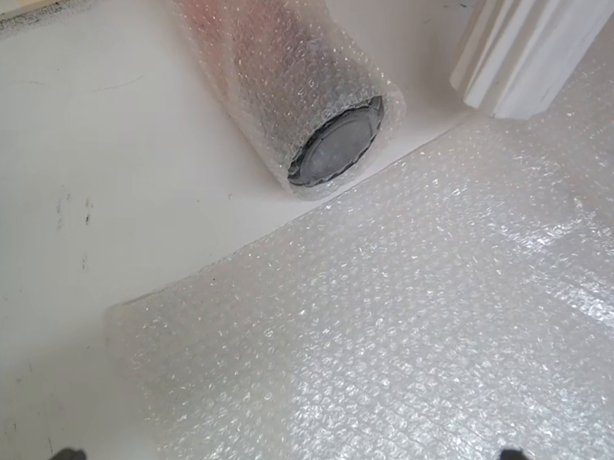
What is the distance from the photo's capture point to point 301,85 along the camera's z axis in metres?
0.300

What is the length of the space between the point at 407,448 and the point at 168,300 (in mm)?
211

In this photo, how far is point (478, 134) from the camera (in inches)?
16.09

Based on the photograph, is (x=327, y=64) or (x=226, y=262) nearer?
(x=327, y=64)

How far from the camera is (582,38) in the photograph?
11.60 inches

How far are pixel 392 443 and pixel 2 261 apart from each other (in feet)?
1.130

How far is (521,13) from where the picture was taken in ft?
0.936

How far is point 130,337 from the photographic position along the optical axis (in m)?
0.314

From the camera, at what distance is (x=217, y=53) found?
1.197 feet

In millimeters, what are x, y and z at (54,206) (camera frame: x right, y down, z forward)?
(-228, -19, 357)

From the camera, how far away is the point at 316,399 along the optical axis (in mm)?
303

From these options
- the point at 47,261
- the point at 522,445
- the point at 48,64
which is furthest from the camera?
the point at 48,64

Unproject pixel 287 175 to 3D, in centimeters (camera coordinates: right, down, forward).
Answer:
(-1.6, -3.9, 31.5)

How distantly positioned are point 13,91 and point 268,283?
1.077 ft

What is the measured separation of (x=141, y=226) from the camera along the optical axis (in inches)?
13.90

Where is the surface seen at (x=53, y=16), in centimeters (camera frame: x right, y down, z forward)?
(-28.8, -22.6, 45.2)

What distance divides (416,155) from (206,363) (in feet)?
0.849

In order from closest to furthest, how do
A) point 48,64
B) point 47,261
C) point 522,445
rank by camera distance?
1. point 522,445
2. point 47,261
3. point 48,64

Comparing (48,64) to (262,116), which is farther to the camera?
(48,64)

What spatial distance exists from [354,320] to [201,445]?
0.470 ft

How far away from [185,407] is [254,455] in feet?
0.198

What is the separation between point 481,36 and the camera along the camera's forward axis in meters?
0.317
